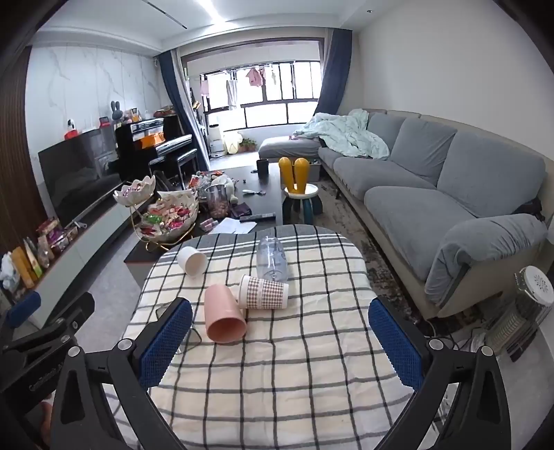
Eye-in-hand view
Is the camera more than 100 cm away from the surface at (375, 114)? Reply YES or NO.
YES

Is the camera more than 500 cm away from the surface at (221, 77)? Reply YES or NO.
NO

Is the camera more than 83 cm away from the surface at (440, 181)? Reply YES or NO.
YES

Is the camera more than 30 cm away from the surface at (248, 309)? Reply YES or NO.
YES

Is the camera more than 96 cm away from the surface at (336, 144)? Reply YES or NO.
YES

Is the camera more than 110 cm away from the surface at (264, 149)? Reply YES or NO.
YES

